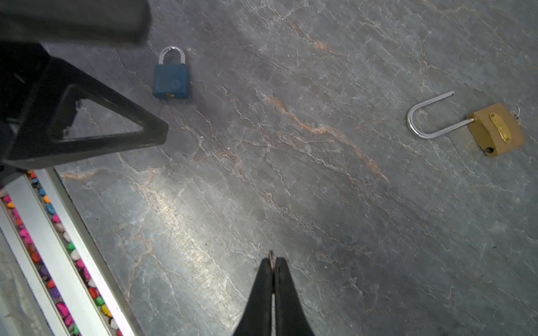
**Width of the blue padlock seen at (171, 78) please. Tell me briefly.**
roughly 4.0 cm

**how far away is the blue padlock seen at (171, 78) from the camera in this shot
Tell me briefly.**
Roughly 22.0 cm from the viewpoint.

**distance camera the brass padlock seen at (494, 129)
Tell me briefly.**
That's 23.3 cm.

